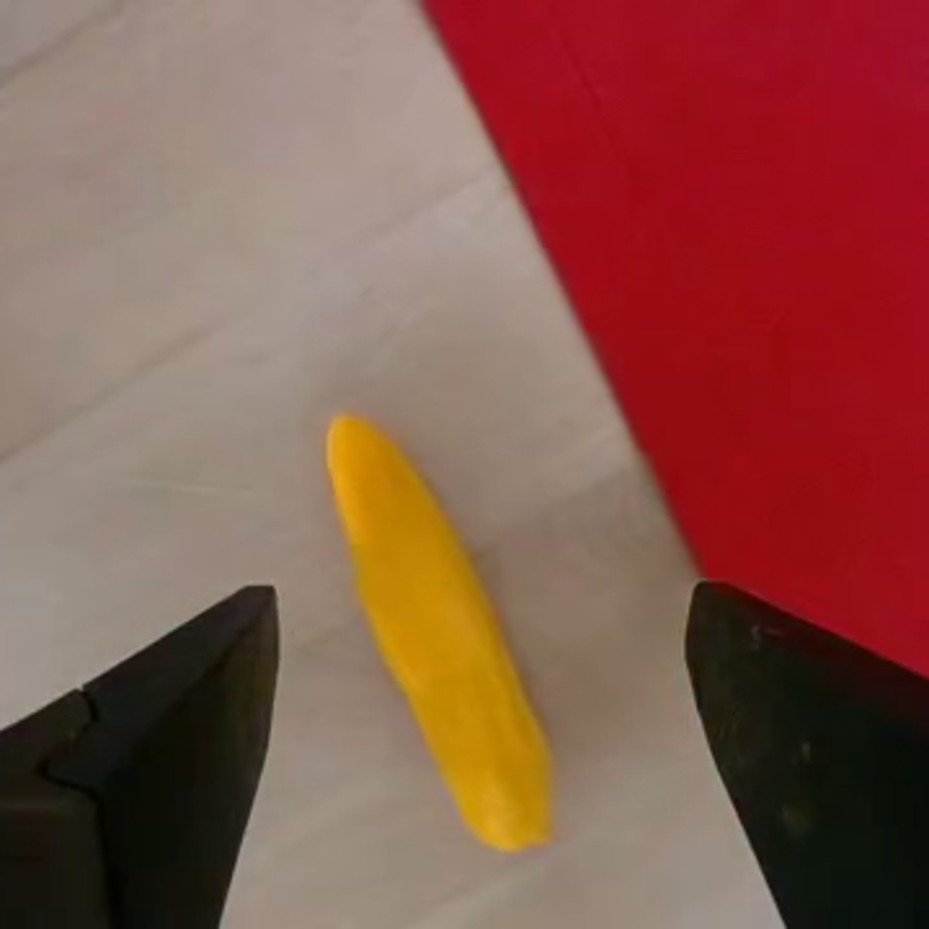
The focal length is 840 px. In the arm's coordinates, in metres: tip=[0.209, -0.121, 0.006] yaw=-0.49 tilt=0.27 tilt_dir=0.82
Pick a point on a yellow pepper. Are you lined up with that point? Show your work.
Yellow pepper: at (437, 628)
Spot straight below the gripper: (461, 619)
Gap right in the picture ~ -0.004 m
Gap up in the picture ~ -0.001 m
Picture right, in the arm's axes = (cos(yaw), sin(yaw)) = (cos(-0.49), sin(-0.49)) = (0.882, -0.471)
Picture up, in the arm's axes = (-sin(yaw), cos(yaw)) = (0.471, 0.882)
Move = gap right * picture right + gap up * picture up = -0.004 * (0.882, -0.471) + (-0.001) * (0.471, 0.882) = (-0.004, 0.001) m
New position = tip + move = (0.209, -0.121) + (-0.004, 0.001) = (0.205, -0.120) m
Length of the move = sqrt((-0.004)**2 + 0.001**2) = 0.004 m
Lined up (within 0.02 m)? 0.004 < 0.02, so yes
